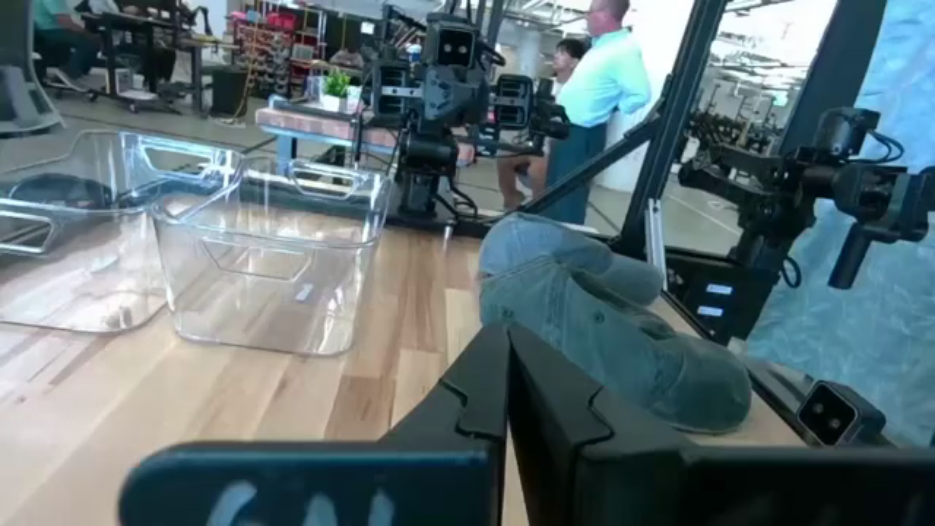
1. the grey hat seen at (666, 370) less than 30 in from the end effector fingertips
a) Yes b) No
a
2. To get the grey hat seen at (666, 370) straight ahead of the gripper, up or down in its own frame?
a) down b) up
a
